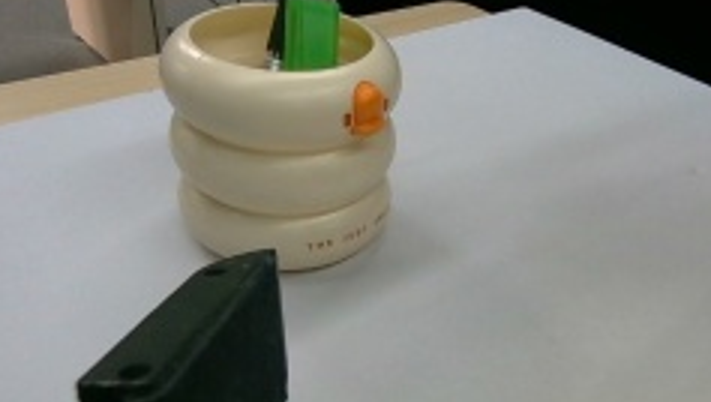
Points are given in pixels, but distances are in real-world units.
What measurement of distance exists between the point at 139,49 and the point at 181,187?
1.65 metres

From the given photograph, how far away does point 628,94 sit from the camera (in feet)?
1.69

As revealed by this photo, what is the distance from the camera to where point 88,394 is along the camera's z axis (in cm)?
6.6

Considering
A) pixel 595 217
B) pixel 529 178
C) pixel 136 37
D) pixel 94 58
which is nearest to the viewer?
pixel 595 217

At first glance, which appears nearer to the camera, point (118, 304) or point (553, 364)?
point (553, 364)

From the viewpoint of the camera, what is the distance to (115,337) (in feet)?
0.92

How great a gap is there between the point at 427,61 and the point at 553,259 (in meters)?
0.26

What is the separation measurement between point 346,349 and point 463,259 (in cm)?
8.6

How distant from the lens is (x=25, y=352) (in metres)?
0.27

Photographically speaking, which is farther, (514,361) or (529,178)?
(529,178)

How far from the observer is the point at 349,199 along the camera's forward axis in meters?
0.30

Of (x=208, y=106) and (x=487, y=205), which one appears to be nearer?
(x=208, y=106)

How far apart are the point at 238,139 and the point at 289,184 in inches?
1.07

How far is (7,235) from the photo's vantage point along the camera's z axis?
0.33 meters

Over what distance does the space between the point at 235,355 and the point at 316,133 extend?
195 millimetres

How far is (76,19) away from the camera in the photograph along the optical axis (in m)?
2.17

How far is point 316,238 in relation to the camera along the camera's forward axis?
0.981 feet

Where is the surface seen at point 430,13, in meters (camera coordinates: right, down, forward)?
(0.080, -0.196, 0.691)

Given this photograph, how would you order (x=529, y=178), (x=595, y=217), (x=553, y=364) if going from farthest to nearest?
(x=529, y=178) > (x=595, y=217) > (x=553, y=364)

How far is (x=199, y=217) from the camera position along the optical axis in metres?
0.31

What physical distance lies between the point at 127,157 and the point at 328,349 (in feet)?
0.61

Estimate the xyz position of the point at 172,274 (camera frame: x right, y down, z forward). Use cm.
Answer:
(-8.2, 3.4, 31.5)

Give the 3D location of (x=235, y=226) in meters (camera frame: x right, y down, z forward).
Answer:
(-0.051, 0.012, 0.302)
